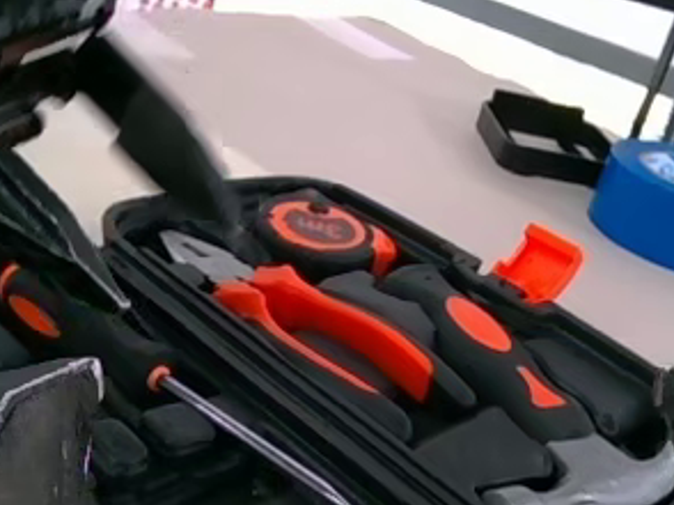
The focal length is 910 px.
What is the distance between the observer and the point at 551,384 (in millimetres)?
325

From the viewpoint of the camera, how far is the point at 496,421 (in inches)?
11.76

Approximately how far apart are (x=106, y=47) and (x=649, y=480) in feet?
0.723

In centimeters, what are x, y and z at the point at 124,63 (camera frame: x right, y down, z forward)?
(-6.7, -6.0, 29.8)

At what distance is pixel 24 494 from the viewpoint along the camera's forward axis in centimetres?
7.4

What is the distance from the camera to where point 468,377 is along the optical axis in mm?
321

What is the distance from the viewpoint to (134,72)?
29.9 centimetres

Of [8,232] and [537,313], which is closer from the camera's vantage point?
[8,232]

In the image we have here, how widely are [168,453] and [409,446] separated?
76 millimetres

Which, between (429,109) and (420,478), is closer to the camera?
(420,478)

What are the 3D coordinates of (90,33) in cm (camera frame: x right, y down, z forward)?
(-7.5, -6.7, 28.6)

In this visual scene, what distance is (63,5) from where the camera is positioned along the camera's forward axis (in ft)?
0.866

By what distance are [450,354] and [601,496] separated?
0.258 feet

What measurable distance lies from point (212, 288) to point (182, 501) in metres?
0.117

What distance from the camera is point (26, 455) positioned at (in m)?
0.076

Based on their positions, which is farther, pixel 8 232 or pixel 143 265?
pixel 143 265

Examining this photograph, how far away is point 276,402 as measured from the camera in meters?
0.278
